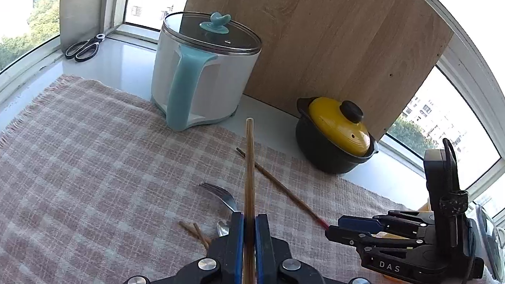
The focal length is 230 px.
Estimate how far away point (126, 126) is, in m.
0.326
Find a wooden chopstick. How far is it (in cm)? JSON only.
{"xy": [265, 173], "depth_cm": 36.4}
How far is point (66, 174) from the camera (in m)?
0.237
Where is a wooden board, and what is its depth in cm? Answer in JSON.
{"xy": [341, 29], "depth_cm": 36.8}
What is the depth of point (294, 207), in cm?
34.8
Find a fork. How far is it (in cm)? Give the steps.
Pixel: (225, 196)
Endpoints: (206, 182), (237, 207)
Size in pixels = sqrt((237 - 206)^2 + (207 - 182)^2) = 40 px
Physical size: about 5.6 cm
Depth = focal length * physical size / size in pixels = 230 * 5.6 / 40 = 32.2 cm
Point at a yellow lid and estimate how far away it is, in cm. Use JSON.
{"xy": [335, 119], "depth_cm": 37.9}
